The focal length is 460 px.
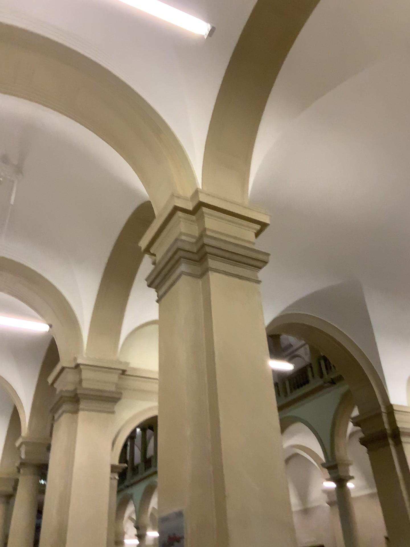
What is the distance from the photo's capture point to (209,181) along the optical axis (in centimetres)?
469

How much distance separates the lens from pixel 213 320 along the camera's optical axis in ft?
12.3

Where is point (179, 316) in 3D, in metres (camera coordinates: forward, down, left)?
(3.84, 0.37, 0.22)

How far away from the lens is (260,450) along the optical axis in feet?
10.7

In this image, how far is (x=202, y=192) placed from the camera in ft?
15.2

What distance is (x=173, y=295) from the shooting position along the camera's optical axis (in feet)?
13.3

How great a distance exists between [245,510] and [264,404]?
2.46ft

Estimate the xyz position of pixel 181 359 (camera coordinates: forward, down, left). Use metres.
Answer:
(3.59, 0.68, 0.19)

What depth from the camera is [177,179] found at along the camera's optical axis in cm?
479

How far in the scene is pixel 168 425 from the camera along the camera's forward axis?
3.43m

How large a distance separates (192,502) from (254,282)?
190 cm

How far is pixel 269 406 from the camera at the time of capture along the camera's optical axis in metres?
3.46

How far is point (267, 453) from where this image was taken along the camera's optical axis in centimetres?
327

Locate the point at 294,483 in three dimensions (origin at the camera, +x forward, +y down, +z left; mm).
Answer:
(3318, 1530, -645)
